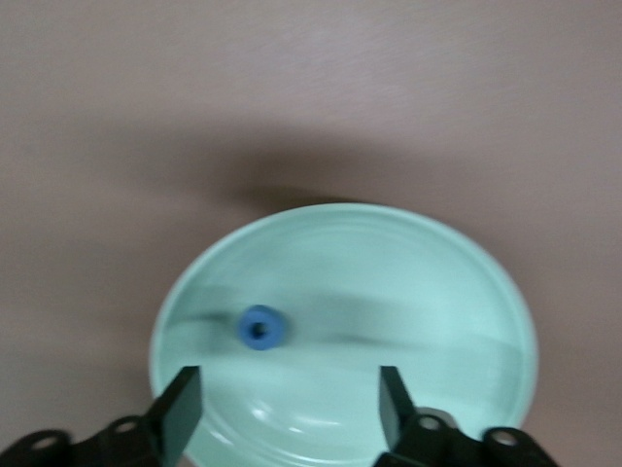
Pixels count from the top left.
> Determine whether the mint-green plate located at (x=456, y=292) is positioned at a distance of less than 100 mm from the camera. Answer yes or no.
No.
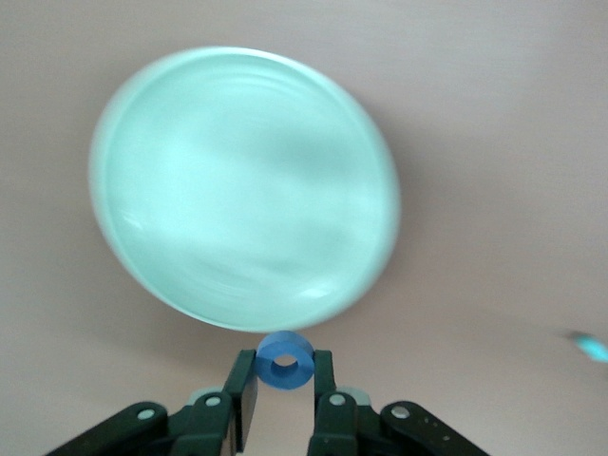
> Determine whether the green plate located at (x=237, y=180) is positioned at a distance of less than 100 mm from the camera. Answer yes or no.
No.
